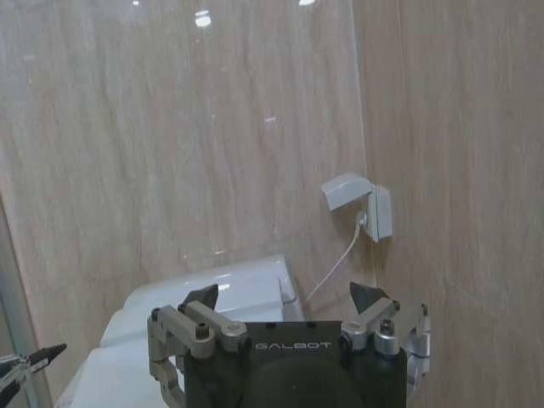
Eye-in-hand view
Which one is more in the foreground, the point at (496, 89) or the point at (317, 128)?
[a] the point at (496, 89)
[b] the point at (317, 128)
a

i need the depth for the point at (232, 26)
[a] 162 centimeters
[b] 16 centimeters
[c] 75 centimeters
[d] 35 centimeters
c

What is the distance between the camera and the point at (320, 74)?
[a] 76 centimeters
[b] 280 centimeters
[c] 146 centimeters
a

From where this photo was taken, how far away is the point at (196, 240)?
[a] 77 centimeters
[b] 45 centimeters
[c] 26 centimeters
a

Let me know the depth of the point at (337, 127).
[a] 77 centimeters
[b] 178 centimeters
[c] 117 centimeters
a

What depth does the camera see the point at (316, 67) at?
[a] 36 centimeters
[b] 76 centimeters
b

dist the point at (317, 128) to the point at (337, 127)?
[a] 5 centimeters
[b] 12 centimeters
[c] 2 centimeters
a

